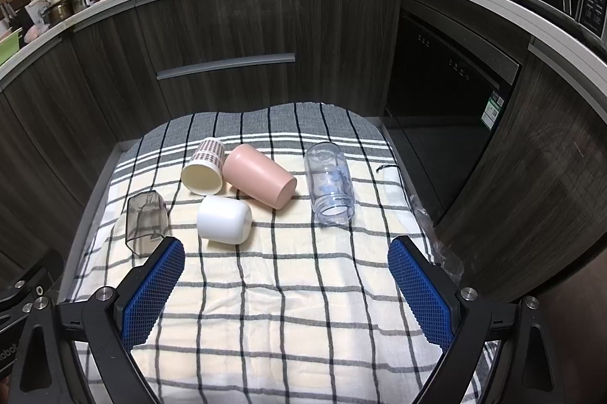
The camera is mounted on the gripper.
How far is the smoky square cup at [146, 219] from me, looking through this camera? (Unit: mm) ~384 millimeters.
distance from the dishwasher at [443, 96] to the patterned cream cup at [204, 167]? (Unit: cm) ~66.9 centimeters.
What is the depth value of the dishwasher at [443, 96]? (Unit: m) ~0.641 meters.
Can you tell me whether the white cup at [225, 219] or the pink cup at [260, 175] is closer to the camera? The white cup.
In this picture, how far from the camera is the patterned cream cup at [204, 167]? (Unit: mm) ~406 millimeters.
